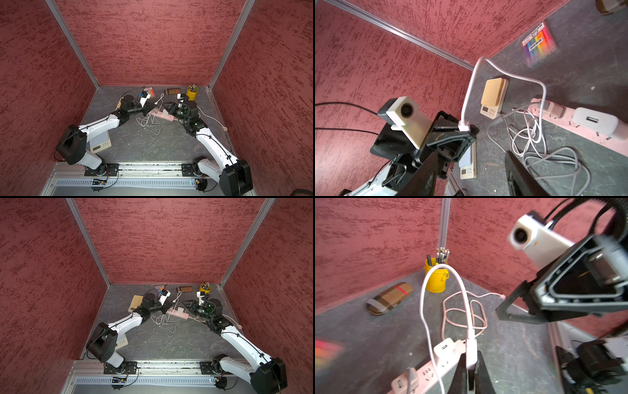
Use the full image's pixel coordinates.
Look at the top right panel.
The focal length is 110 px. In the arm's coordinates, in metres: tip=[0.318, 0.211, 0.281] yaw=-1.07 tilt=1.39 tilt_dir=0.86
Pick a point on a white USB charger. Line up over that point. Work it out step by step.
White USB charger: at (594, 123)
Where the gripper would land: (607, 179)
Error right in the image ≈ 0.049 m, after correcting for the viewing angle (in raw pixels, the point is left of the landing spot)
Error up in the image ≈ 0.056 m
Image right, in the arm's axes = (cos(yaw), sin(yaw)) = (cos(-1.07), sin(-1.07)) = (0.480, -0.877)
Image up, in the arm's axes = (-sin(yaw), cos(yaw)) = (0.877, 0.480)
Move = error right × image right + error up × image up = 0.049 × (0.480, -0.877) + 0.056 × (0.877, 0.480) = (0.073, -0.016) m
Target = tip + move = (0.318, 0.211) + (0.073, -0.016) = (0.391, 0.195) m
Length of the move = √(0.073² + (-0.016)²) = 0.075 m
Already lined up (within 0.02 m)? 0.075 ≥ 0.02, so no
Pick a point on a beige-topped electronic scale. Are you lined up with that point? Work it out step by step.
Beige-topped electronic scale: at (492, 97)
Where the gripper would land: (607, 179)
Error right in the image ≈ -0.196 m
Error up in the image ≈ 0.296 m
Image right, in the arm's axes = (cos(yaw), sin(yaw)) = (cos(-1.07), sin(-1.07)) = (0.480, -0.877)
Image up, in the arm's axes = (-sin(yaw), cos(yaw)) = (0.877, 0.480)
Move = error right × image right + error up × image up = -0.196 × (0.480, -0.877) + 0.296 × (0.877, 0.480) = (0.166, 0.314) m
Target = tip + move = (0.318, 0.211) + (0.166, 0.314) = (0.484, 0.525) m
Length of the move = √(0.166² + 0.314²) = 0.355 m
Lined up (within 0.02 m)? 0.355 ≥ 0.02, so no
